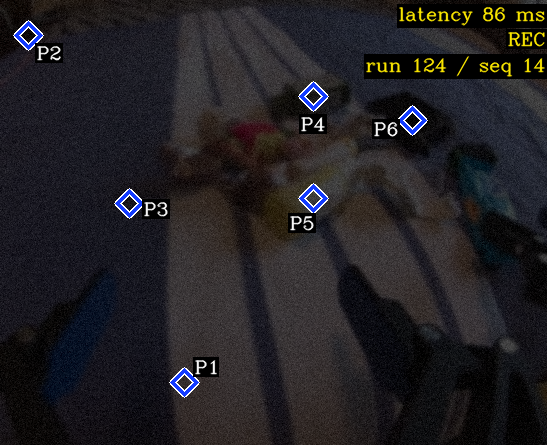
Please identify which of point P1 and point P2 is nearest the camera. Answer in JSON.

{"value": "point P1"}

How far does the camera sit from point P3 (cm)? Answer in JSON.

{"value_cm": 20.4}

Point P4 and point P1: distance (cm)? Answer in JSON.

{"value_cm": 25.8}

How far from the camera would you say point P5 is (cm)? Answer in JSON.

{"value_cm": 18.2}

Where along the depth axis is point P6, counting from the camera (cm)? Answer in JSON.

{"value_cm": 26.6}

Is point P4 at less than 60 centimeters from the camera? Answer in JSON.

{"value": true}

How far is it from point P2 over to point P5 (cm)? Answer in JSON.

{"value_cm": 164.8}

